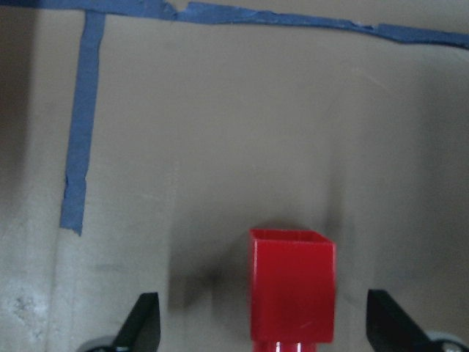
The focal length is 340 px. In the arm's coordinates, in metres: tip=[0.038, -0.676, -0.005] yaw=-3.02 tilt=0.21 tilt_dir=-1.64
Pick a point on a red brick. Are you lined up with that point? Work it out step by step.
Red brick: pixel (294, 292)
Going straight down, the gripper lands at: (261, 298)
Error right in the image ≈ 0.009 m
Error up in the image ≈ 0.010 m
Image right, in the arm's axes = (cos(yaw), sin(yaw)) = (cos(-3.02), sin(-3.02)) = (-0.993, -0.121)
Image up, in the arm's axes = (-sin(yaw), cos(yaw)) = (0.121, -0.993)
Move = error right * image right + error up * image up = 0.009 * (-0.993, -0.121) + 0.010 * (0.121, -0.993) = (-0.008, -0.011) m
New position = tip + move = (0.038, -0.676) + (-0.008, -0.011) = (0.030, -0.687) m
Length of the move = sqrt((-0.008)^2 + (-0.011)^2) = 0.014 m
Lined up (within 0.02 m)? 0.014 < 0.02, so yes
